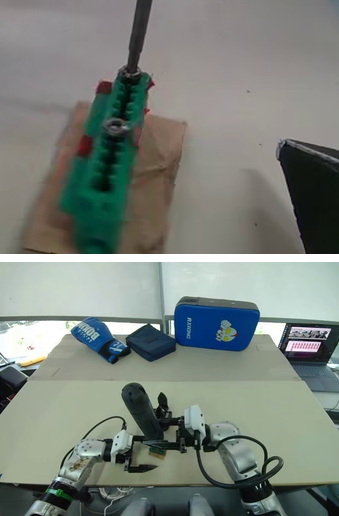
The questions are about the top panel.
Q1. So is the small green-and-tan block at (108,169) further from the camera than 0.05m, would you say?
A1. Yes

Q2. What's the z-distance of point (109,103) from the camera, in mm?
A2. 106mm

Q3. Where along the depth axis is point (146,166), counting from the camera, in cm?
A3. 11.1cm

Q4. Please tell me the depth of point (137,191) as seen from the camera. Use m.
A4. 0.106m

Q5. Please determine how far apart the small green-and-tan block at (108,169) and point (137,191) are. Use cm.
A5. 1.6cm

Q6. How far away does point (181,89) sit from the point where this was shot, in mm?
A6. 137mm

